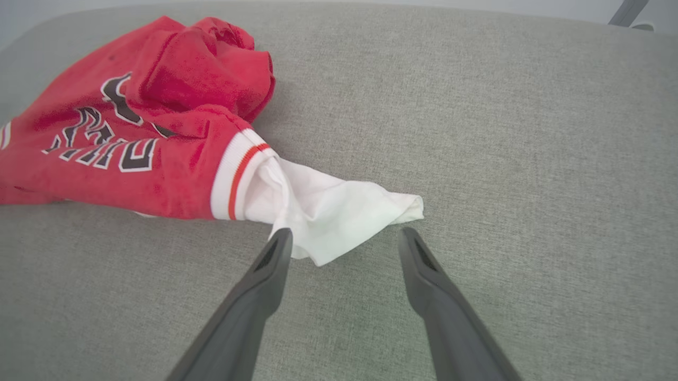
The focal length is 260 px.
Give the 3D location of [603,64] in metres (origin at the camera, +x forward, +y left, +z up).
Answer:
(0.226, -0.241, 0.134)

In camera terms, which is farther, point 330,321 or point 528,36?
point 528,36

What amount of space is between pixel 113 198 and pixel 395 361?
20.0 cm

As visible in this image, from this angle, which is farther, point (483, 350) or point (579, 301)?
point (579, 301)

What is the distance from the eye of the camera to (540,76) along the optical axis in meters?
0.22

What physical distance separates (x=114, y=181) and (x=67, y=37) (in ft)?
1.33

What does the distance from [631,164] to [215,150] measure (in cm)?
28.1

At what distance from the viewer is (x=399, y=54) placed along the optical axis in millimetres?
246

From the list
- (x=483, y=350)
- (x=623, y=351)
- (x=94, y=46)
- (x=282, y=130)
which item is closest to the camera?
(x=483, y=350)

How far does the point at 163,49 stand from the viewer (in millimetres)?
142

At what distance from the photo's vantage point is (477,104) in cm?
21.0

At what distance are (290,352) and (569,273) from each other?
179 mm

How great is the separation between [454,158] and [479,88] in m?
0.08

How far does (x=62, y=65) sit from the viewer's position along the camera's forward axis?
312 millimetres

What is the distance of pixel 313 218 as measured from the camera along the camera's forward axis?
0.15 m

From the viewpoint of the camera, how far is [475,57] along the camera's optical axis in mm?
237

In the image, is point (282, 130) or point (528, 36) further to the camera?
point (528, 36)

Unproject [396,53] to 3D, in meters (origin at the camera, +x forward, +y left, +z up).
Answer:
(0.247, -0.054, 0.150)

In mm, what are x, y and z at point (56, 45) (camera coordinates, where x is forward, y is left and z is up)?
(350, 411, 241)

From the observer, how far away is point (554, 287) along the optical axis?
0.15 meters

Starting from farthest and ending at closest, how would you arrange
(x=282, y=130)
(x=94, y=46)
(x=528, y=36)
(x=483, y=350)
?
(x=94, y=46) > (x=528, y=36) > (x=282, y=130) > (x=483, y=350)

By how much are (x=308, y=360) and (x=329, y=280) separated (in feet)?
0.16

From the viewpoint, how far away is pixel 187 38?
0.480 ft
